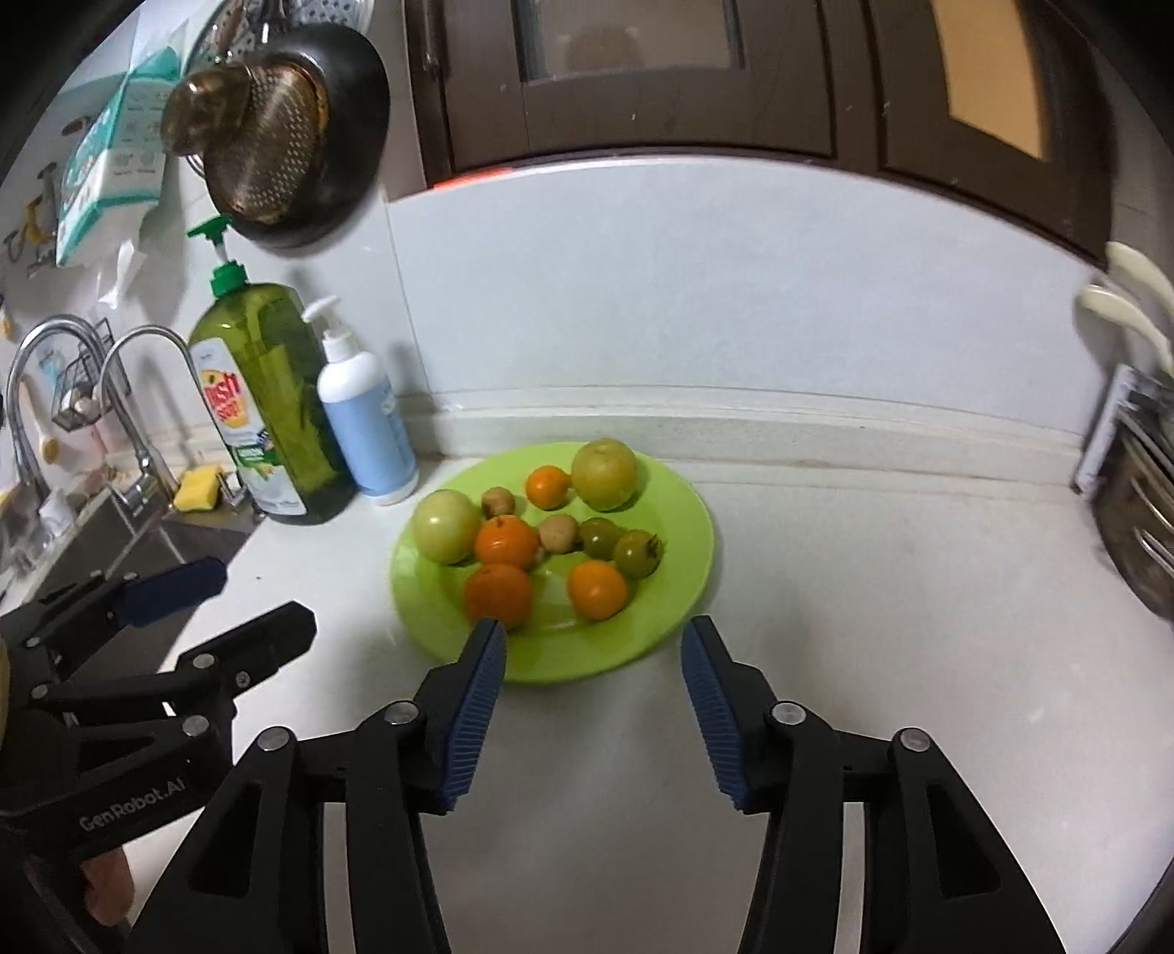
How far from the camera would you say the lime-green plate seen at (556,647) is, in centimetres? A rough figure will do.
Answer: It's 24 centimetres away.
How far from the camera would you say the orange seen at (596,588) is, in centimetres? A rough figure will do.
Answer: It's 25 centimetres away.
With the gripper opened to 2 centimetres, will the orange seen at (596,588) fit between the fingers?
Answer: Nope
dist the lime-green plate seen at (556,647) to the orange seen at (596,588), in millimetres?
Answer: Around 40 millimetres.
